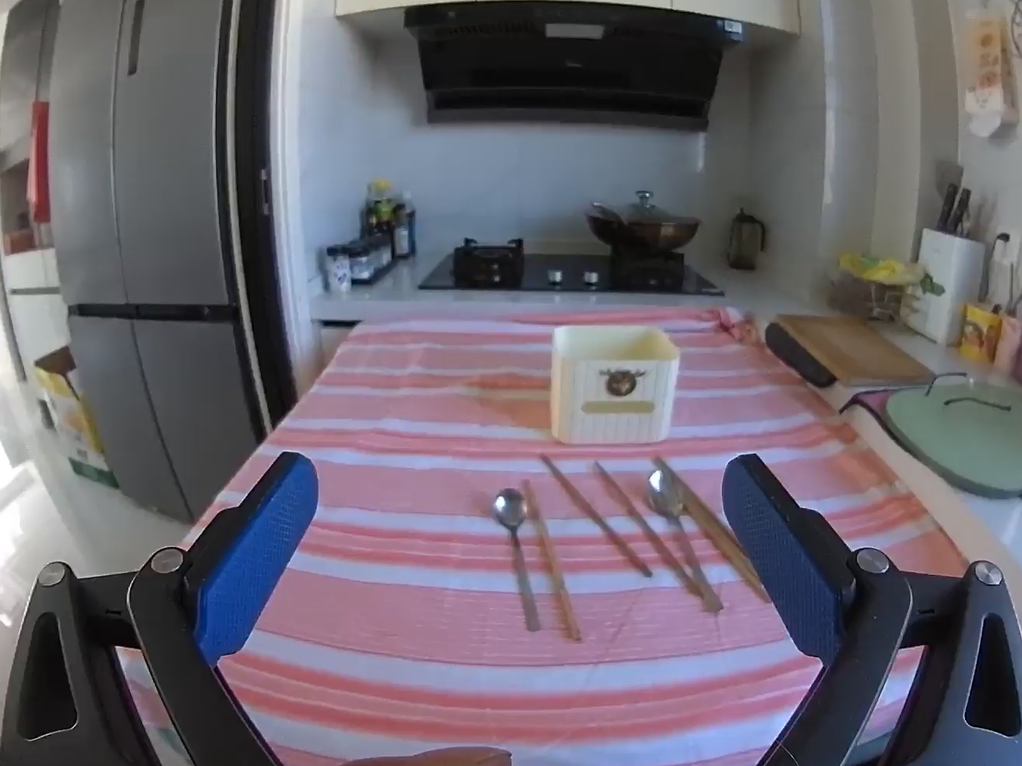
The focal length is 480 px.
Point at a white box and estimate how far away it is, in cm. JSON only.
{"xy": [615, 375], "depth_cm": 58.6}
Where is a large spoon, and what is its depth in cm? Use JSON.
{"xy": [507, 509], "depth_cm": 47.8}
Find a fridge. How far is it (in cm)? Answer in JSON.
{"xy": [139, 154], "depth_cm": 89.9}
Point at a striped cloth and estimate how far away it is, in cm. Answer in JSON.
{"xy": [390, 639], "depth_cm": 32.3}
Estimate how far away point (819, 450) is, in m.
0.563
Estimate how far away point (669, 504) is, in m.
0.485
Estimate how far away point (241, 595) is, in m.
0.068
